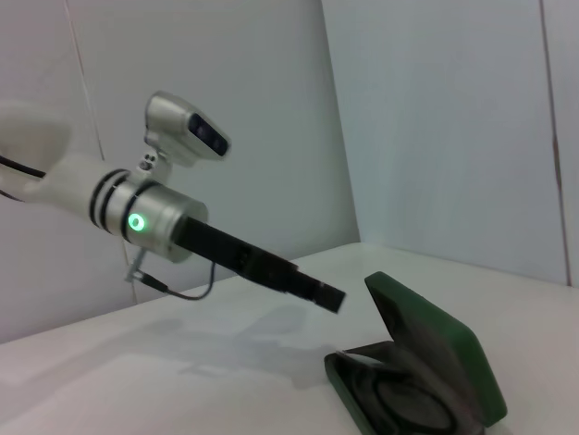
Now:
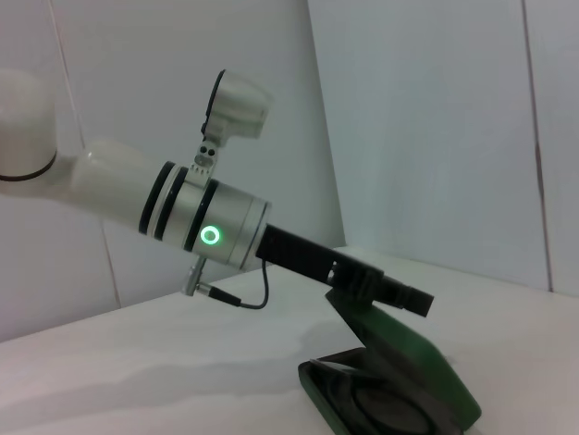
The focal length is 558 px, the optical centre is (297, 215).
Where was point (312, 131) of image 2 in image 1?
[324, 128]
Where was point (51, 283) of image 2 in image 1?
[68, 282]
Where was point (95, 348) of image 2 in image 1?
[113, 345]
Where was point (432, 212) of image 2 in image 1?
[447, 207]
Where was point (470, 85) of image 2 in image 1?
[485, 78]
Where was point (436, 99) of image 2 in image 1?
[450, 93]
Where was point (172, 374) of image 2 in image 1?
[191, 370]
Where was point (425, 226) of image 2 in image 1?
[441, 221]
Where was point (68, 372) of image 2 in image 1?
[88, 369]
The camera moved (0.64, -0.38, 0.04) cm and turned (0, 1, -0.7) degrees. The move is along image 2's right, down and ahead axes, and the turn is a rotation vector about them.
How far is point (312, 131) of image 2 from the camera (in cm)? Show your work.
In image 1: (324, 128)
Lens distortion: small
Without the rotation = (324, 128) rotated by (0, -1, 0.7) degrees = (315, 128)
Parallax in x = 315 - 312 = 3 px, too small to triangulate
Depth ≈ 87.5 cm
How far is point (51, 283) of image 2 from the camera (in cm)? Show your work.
In image 1: (68, 282)
Lens distortion: small
Without the rotation = (68, 282) rotated by (0, -1, 0.7) degrees = (56, 280)
Parallax in x = 56 - 51 = 5 px, too small to triangulate
Depth ≈ 74.2 cm
